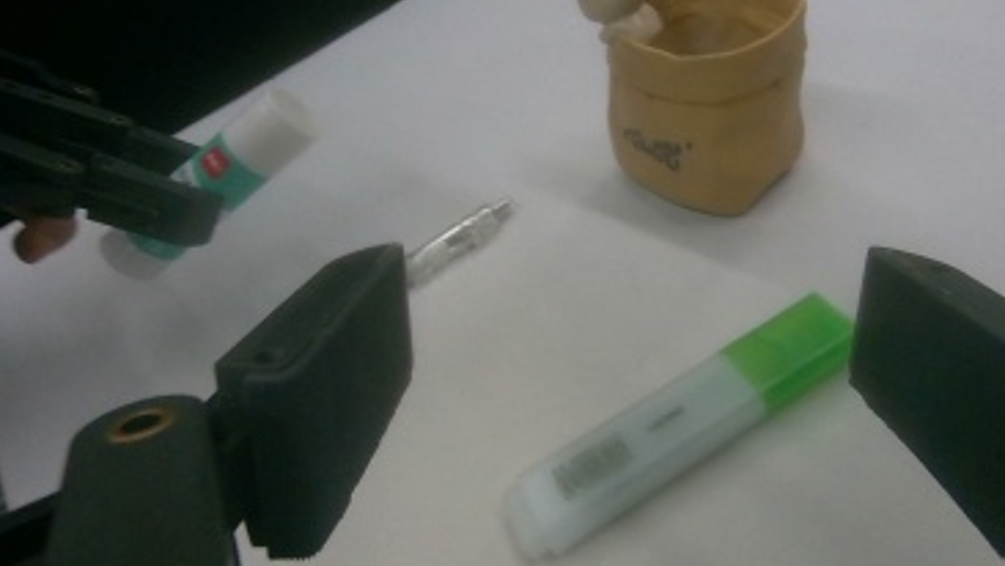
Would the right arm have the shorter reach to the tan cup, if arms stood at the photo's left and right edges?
yes
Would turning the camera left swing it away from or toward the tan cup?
away from
